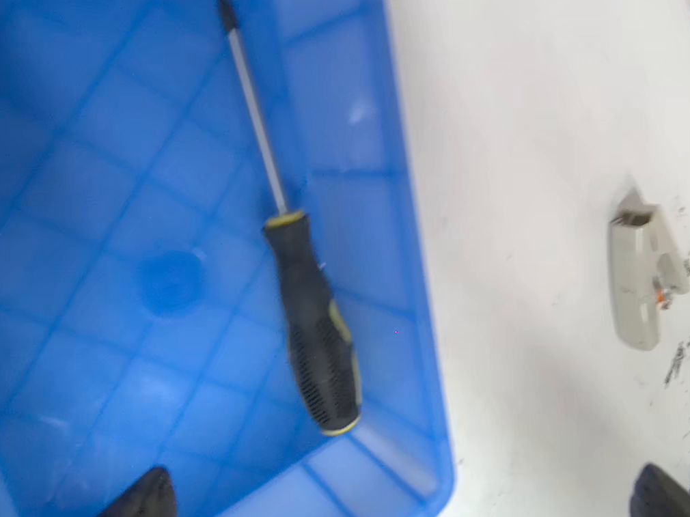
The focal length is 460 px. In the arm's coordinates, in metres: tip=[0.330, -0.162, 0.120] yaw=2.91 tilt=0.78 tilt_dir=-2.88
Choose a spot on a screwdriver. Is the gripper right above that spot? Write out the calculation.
Screwdriver: at (324, 360)
Spot straight below the gripper: (220, 341)
Error right in the picture ≈ 0.029 m
Error up in the picture ≈ -0.007 m
Picture right, in the arm's axes = (cos(yaw), sin(yaw)) = (cos(2.91), sin(2.91)) = (-0.973, 0.230)
Picture up, in the arm's axes = (-sin(yaw), cos(yaw)) = (-0.230, -0.973)
Move = error right · picture right + error up · picture up = 0.029 · (-0.973, 0.230) + (-0.007) · (-0.230, -0.973) = (-0.027, 0.013) m
Target = tip + move = (0.330, -0.162) + (-0.027, 0.013) = (0.303, -0.149) m
Length of the move = √((-0.027)² + 0.013²) = 0.030 m
Lined up (within 0.02 m)? 0.030 ≥ 0.02, so no
